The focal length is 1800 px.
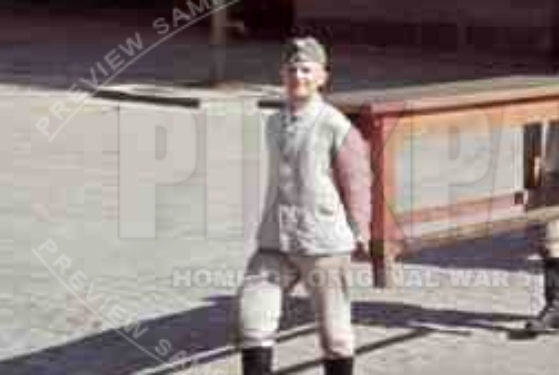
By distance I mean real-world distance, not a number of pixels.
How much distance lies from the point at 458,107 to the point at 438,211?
0.83 meters

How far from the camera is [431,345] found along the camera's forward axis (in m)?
9.26

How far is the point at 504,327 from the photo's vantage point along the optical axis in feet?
31.4

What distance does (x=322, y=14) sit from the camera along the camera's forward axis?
90.9 feet

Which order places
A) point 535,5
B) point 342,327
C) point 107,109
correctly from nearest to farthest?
point 342,327 → point 107,109 → point 535,5

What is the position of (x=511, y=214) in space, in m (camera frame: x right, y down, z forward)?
(1.19, 0.14, 9.15)

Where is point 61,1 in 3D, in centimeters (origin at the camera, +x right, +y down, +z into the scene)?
(-428, -366, 3577)

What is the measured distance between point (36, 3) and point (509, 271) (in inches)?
1035

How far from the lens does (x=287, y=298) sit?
10.6m

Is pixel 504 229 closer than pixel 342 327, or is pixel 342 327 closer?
pixel 342 327

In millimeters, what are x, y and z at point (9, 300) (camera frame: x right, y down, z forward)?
(-1543, 650, 10449)

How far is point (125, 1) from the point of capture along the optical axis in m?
34.0

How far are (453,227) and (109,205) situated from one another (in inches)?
208

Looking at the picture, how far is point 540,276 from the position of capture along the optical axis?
434 inches

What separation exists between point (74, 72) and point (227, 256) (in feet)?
42.3

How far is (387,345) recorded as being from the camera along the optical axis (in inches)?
365

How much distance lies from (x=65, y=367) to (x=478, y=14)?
17.0 m

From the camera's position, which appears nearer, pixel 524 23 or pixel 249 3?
pixel 524 23

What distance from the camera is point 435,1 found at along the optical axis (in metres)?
25.6

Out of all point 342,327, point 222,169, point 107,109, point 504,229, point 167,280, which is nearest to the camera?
point 342,327

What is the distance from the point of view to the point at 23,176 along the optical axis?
15.1 metres

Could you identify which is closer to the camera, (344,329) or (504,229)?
(344,329)

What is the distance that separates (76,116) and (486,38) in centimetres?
760
